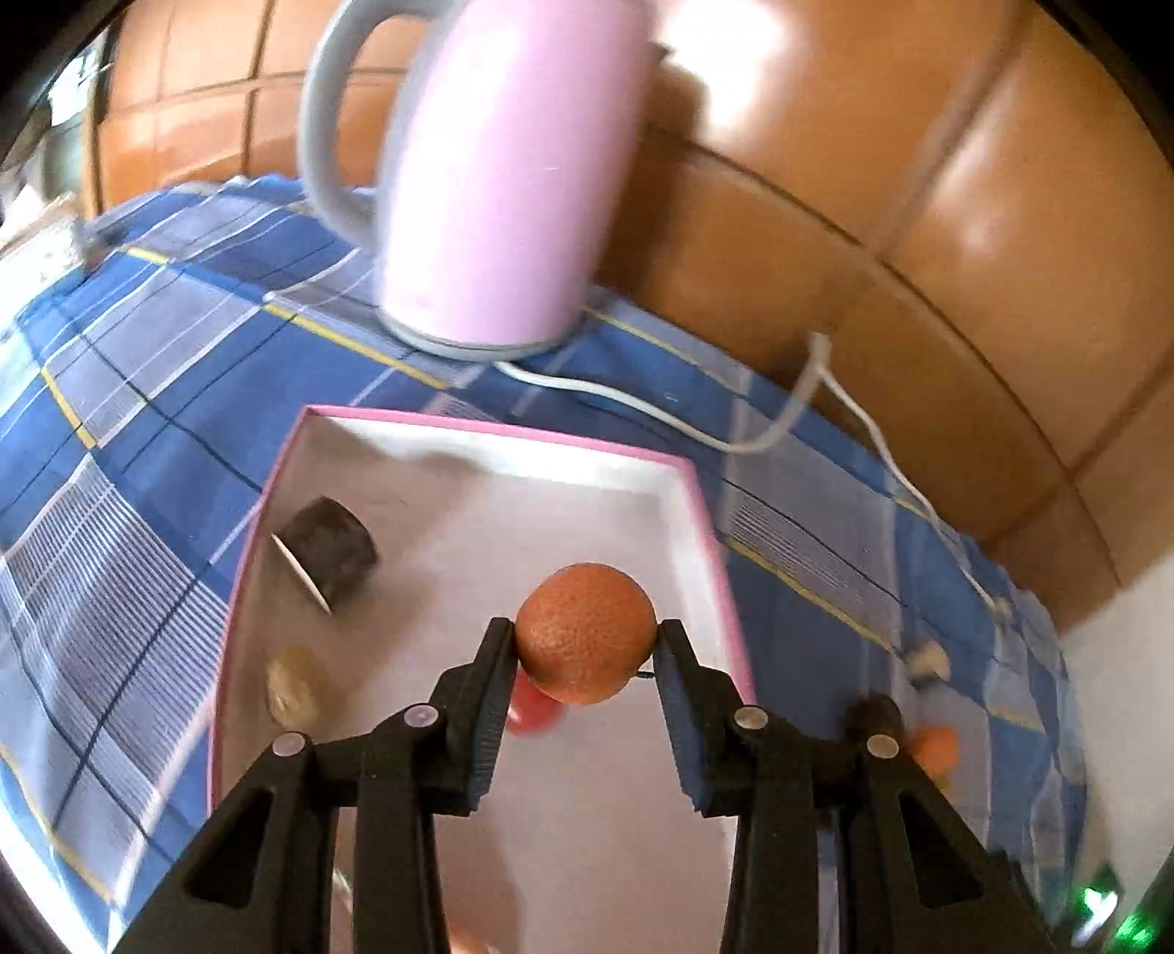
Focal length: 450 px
Input: If an object sitting exactly at the photo's centre swapped places with the pale beige fruit near (292, 690), which way would the pale beige fruit near (292, 690) move, right or left?
Output: right
Input: In a depth map from this camera where larger values mean farther, would the pale beige fruit near (292, 690) have a smaller value than the pink kettle?
Output: yes
Input: If a depth cutoff kept only the closer of the round orange fruit near (585, 624) and the pink kettle, would the round orange fruit near (585, 624) be kept?
Output: yes
Input: If the pale beige fruit near (292, 690) is tapped gently on its left side as the camera sees it, so it shifts a bit, are the round orange fruit near (585, 624) and the pale beige fruit near (292, 690) closer together or further apart afterwards?
Output: closer together
Input: Which side of the photo, bottom or top, should a crop start from so that the red fruit near (533, 709) disappears before the pink kettle?
Output: bottom
